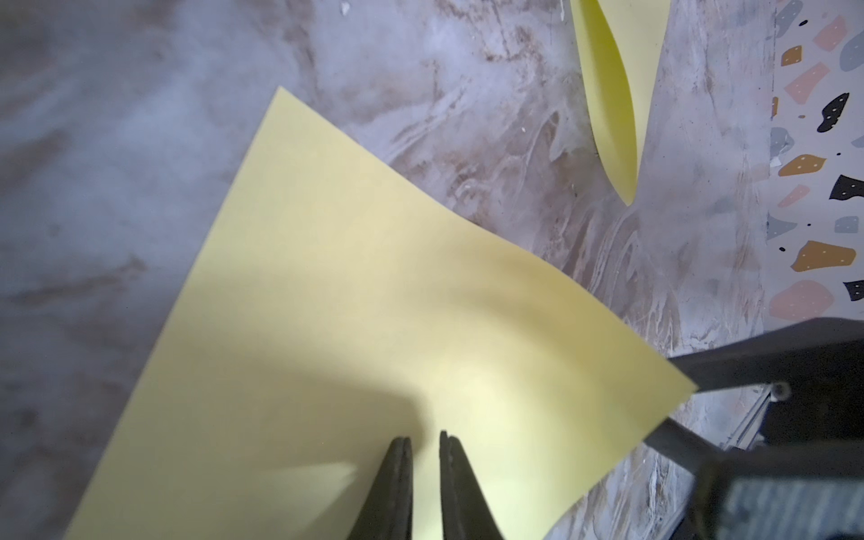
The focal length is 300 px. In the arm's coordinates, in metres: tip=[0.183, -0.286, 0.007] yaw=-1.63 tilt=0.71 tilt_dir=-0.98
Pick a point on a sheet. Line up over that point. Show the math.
Sheet: at (373, 304)
Spot straight below the gripper: (425, 450)
Error right in the image ≈ -0.017 m
Error up in the image ≈ 0.044 m
Image right, in the arm's axes = (cos(yaw), sin(yaw)) = (cos(-1.63), sin(-1.63)) = (-0.059, -0.998)
Image up, in the arm's axes = (-sin(yaw), cos(yaw)) = (0.998, -0.059)
Move = error right · image right + error up · image up = -0.017 · (-0.059, -0.998) + 0.044 · (0.998, -0.059) = (0.045, 0.014) m
New position = tip + move = (0.183, -0.286) + (0.045, 0.014) = (0.228, -0.272) m
Distance to move = √(0.045² + 0.014²) = 0.047 m
Lined up to begin with (within 0.02 m)? 0.047 ≥ 0.02, so no
